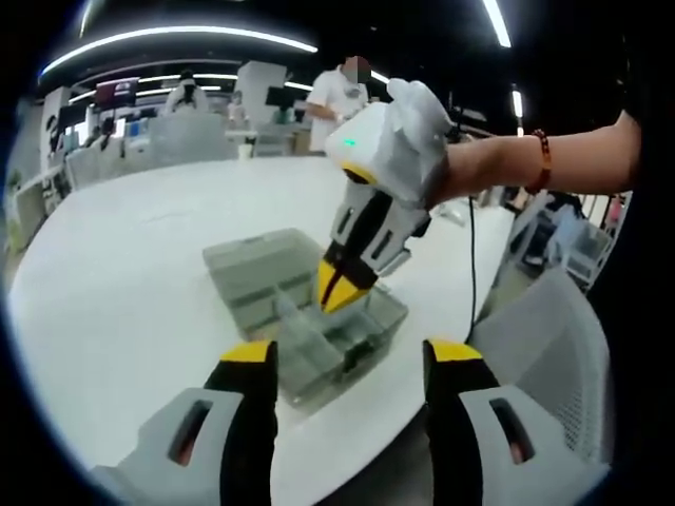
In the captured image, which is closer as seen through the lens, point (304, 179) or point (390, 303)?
point (390, 303)

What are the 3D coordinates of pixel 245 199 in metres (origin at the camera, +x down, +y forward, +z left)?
(-0.125, 0.551, 0.273)

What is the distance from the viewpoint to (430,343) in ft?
0.345

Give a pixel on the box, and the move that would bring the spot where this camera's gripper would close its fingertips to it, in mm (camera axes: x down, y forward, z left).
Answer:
[364, 337], offset (35, 73, -19)

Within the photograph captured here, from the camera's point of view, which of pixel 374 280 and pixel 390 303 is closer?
pixel 374 280

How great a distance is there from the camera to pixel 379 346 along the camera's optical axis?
227 mm

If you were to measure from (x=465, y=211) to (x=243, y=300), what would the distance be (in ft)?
3.221

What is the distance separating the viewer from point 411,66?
3362 mm

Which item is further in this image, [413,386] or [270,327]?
[270,327]

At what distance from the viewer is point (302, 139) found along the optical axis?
150.77 inches

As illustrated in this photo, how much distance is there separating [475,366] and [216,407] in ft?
0.325

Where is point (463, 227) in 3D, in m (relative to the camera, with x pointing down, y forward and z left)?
(-0.067, 0.713, -0.410)

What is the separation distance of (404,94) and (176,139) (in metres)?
1.202

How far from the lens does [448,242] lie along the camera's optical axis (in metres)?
0.556

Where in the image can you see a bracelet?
(546,166)

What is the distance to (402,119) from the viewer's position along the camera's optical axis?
11.2 centimetres

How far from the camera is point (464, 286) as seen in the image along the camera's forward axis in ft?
1.289

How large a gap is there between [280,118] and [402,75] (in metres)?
2.794

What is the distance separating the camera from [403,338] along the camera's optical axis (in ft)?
0.865
